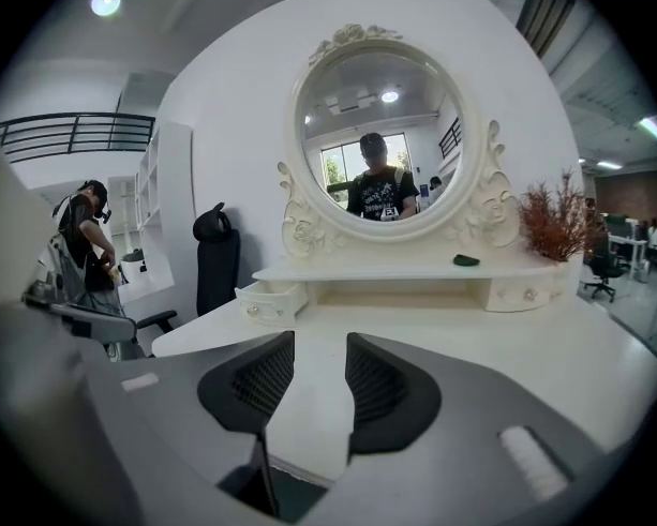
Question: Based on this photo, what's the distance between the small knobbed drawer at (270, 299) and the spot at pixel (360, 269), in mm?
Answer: 207 mm

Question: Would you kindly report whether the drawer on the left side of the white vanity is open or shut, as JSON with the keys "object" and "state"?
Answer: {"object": "left vanity drawer", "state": "open"}

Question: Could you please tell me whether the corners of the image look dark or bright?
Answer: The corners of the image look dark, as in a wide-angle fisheye view.

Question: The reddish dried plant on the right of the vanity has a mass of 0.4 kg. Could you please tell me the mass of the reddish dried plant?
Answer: The reddish dried plant has a mass of 0.4 kg.

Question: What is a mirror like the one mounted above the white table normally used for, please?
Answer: It is normally used for looking at one's own reflection, such as when grooming or dressing.

